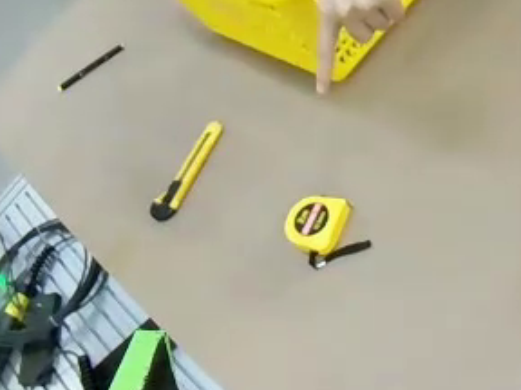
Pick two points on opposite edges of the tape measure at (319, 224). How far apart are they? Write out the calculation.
Actual size ≈ 7.2 cm
Edge pixels: (305, 197), (338, 257)
Size in the image = √((338 − 305)² + (257 − 197)²) = 68 px
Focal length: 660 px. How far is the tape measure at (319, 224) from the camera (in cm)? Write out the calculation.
Depth = focal length × actual size ÷ size in the image = 660 × 7.2 ÷ 68 = 69.9 cm
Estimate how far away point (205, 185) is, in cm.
77.7
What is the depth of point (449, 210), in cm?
63.7
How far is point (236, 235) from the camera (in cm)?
71.5
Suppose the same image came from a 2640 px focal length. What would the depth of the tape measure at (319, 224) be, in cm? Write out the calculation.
Depth = focal length × actual size ÷ size in the image = 2640 × 7.2 ÷ 68 = 279.5 cm
